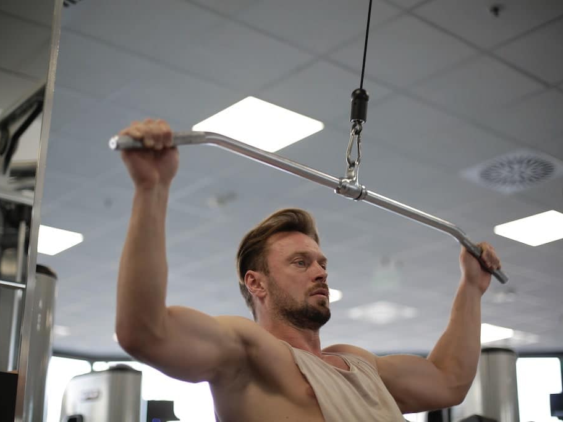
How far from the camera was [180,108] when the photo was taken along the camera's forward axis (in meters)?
4.02

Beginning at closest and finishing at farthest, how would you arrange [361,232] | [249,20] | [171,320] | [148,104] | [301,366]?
[171,320]
[301,366]
[249,20]
[148,104]
[361,232]

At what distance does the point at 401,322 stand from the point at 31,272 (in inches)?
283

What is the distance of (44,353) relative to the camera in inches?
102

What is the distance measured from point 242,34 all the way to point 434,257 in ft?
11.8

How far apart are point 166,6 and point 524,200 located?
3.01 metres

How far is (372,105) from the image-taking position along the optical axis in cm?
399

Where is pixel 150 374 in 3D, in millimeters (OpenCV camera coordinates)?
(-1882, 2352, 10868)

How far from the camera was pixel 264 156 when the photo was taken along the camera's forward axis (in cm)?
140

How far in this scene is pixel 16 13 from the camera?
1.93m

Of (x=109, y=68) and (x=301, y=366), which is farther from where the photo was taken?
(x=109, y=68)

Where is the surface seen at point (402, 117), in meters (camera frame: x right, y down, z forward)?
(0.65, -0.51, 4.10)

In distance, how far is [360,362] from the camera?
68.7 inches

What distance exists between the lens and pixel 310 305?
5.62ft

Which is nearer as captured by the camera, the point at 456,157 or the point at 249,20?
the point at 249,20

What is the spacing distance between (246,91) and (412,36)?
91 centimetres

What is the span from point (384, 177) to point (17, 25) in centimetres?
314

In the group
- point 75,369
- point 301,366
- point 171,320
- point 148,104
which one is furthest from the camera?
point 75,369

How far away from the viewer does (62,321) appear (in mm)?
9108

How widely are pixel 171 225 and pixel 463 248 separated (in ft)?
13.1

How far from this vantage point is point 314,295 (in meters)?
1.72

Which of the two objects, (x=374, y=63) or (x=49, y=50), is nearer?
(x=49, y=50)

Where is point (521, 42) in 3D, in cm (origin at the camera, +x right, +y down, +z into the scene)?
(109, -77, 345)
